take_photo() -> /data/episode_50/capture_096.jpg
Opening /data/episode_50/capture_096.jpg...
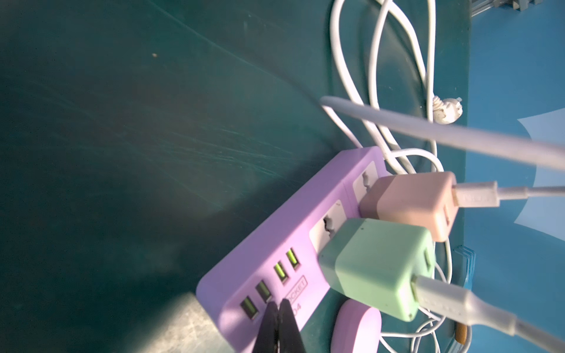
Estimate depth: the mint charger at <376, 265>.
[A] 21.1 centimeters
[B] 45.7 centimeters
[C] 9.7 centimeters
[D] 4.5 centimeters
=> C
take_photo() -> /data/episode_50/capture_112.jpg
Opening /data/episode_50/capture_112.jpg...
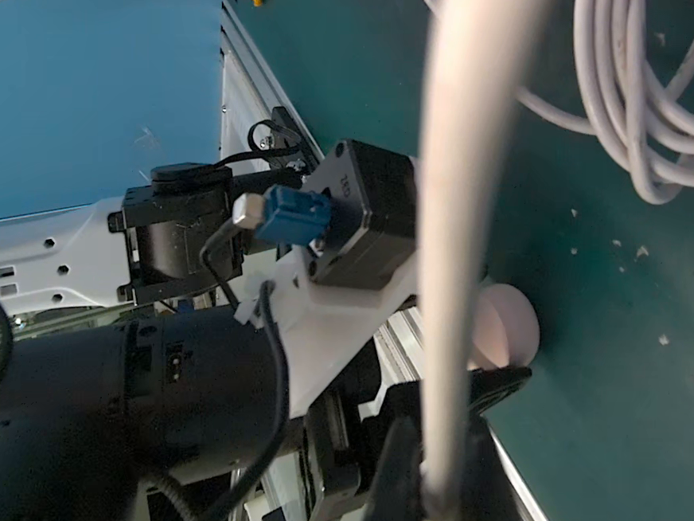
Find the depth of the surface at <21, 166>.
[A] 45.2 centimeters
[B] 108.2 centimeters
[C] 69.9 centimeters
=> C
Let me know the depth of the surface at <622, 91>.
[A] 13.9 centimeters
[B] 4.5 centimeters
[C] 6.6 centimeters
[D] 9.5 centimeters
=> A
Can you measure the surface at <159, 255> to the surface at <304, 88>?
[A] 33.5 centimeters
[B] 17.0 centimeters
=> B
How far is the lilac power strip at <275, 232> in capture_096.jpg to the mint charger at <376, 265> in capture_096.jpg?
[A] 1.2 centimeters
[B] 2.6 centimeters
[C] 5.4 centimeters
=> C
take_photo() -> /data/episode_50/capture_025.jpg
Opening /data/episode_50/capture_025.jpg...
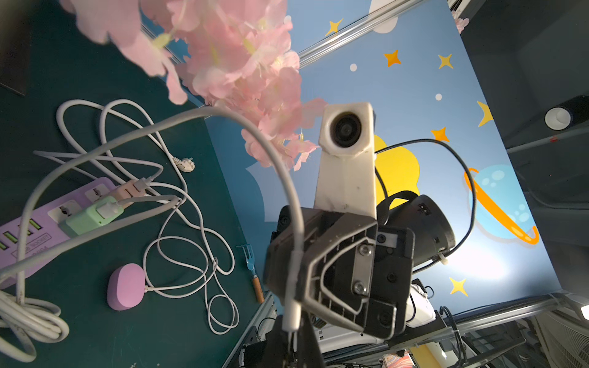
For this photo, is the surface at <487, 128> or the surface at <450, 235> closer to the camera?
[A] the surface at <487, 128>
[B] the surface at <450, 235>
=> B
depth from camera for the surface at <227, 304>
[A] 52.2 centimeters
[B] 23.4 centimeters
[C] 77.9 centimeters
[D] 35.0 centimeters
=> A
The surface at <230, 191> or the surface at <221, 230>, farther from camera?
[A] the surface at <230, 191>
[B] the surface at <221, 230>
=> A
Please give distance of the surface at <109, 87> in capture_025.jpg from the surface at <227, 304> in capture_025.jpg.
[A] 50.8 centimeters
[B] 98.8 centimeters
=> A
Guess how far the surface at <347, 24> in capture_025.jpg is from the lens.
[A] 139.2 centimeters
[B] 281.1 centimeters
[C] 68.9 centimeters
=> C
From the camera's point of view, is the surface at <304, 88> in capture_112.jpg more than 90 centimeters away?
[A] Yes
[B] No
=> B
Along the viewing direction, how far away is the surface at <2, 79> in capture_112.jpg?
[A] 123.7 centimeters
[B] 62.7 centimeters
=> B
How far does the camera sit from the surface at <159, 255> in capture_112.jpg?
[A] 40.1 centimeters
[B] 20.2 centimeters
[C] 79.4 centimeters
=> A
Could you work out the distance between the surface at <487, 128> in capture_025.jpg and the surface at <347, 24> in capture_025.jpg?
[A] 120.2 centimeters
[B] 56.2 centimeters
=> B
